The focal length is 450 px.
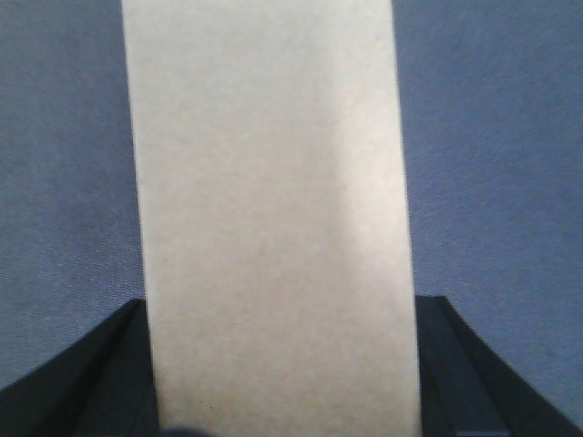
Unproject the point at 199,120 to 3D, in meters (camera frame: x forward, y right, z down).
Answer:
(0.081, -0.014, -0.014)

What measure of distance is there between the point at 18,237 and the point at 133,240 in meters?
0.068

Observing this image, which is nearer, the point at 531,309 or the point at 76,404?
the point at 76,404

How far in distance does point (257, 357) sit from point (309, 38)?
57mm

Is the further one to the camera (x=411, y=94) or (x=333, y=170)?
(x=411, y=94)

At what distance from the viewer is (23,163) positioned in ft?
0.887

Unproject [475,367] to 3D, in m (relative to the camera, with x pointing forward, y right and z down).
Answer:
(0.077, 0.034, 0.028)

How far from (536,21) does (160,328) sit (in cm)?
28.5

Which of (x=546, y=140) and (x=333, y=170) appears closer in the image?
(x=333, y=170)

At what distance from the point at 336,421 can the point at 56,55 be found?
27.0cm

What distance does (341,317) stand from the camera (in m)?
0.079

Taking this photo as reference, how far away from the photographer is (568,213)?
26.2 centimetres

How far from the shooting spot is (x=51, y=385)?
6.8 cm

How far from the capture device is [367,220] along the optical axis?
0.260 ft

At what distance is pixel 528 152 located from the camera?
0.864ft

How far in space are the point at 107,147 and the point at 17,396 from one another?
0.221 m

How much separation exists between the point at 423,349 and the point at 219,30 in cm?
6.9

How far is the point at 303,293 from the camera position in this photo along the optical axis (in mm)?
79

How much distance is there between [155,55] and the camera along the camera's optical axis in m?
0.082

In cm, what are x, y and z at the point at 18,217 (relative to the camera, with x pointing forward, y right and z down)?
(27.0, -15.3, 1.0)

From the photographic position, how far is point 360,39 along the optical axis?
0.081 m
